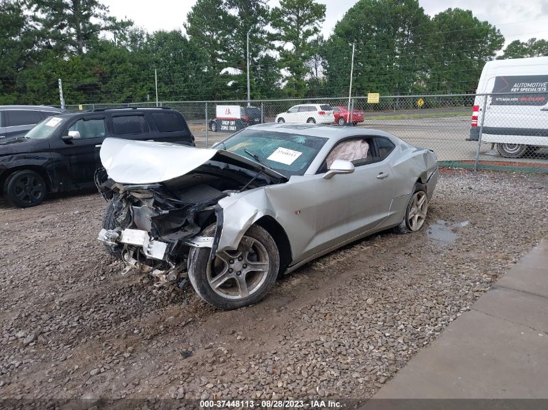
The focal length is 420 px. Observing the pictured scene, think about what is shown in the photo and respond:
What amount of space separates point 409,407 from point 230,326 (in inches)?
57.5

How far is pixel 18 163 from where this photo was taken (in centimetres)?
709

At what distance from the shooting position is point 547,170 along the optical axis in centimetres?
957

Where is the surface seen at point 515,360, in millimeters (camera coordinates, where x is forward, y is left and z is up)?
(2910, -1692, -1091)

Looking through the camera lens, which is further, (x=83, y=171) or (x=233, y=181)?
(x=83, y=171)

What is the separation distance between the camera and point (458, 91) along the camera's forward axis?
45.2m

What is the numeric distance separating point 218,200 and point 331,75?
151 feet

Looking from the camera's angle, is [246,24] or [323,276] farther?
[246,24]

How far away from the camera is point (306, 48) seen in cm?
4675

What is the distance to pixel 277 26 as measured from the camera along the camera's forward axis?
1854 inches

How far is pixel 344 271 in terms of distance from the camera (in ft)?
14.4

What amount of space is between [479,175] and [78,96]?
32928 millimetres

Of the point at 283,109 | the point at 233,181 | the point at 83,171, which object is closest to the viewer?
the point at 233,181

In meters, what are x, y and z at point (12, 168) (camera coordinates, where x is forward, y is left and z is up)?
(7.10, 4.47, 0.62)

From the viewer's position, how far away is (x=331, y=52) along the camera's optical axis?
4675 cm

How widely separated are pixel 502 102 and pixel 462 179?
132 inches

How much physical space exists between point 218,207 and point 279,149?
1.46 meters

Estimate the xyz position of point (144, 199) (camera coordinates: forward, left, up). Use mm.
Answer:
(3467, 1078, 49)

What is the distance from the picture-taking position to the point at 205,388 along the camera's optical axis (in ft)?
8.67

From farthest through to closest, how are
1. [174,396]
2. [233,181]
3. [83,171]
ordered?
[83,171] → [233,181] → [174,396]

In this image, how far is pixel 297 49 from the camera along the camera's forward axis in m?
47.0

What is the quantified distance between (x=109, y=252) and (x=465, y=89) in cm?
4950

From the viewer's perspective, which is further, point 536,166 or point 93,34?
point 93,34
